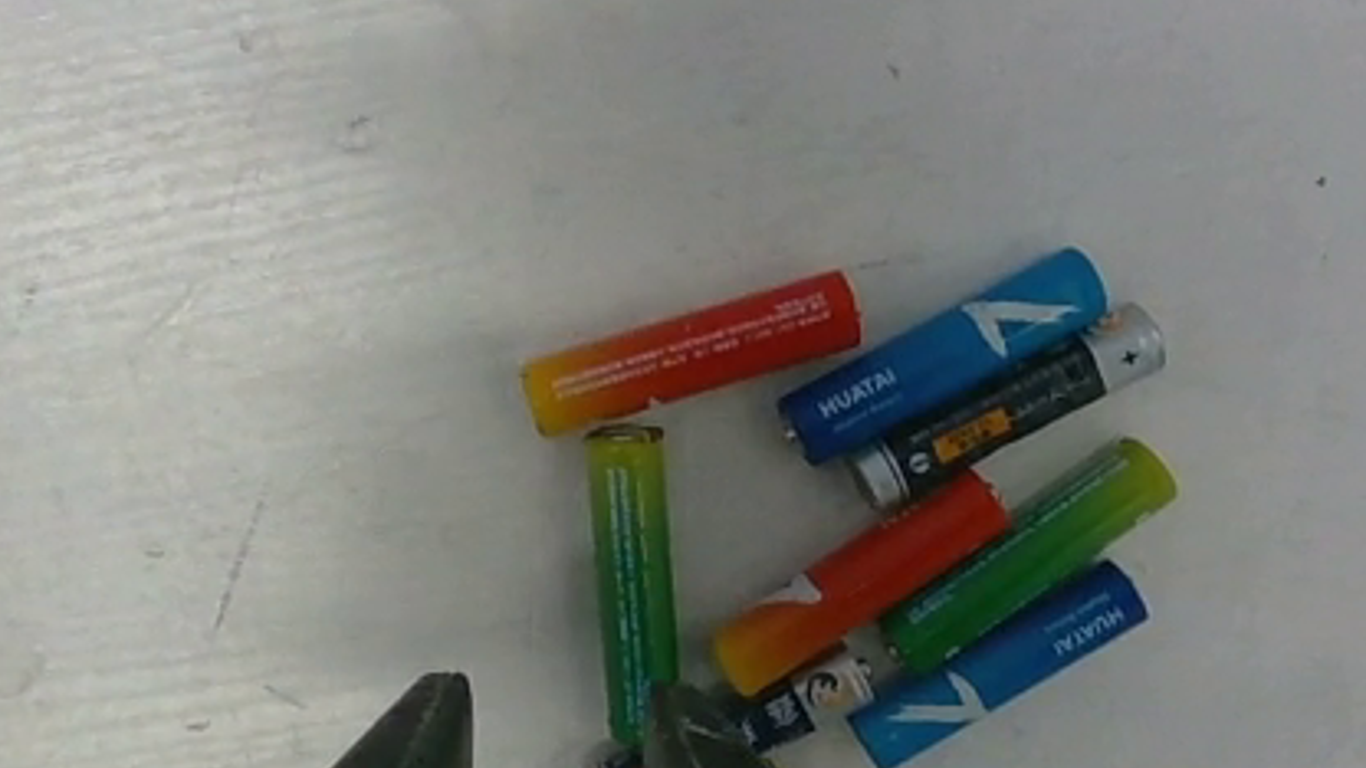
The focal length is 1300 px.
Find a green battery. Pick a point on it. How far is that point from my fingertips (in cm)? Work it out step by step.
Where the fingertips would meet: at (552, 706), depth ≈ 14.9 cm
Green battery: at (1121, 484), depth ≈ 17.1 cm
Ahead = object depth − fingertip depth = 17.1 − 14.9 = 2.2 cm
Right of the fingertips ≈ 7.5 cm
Down from the fingertips ≈ -2.7 cm
Straight-line distance = √(ahead² + right² + down²) = √(2.2² + 7.5² + (-2.7)²) = 8.3 cm
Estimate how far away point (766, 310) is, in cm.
16.2
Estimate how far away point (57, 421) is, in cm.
16.8
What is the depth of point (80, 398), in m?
0.168
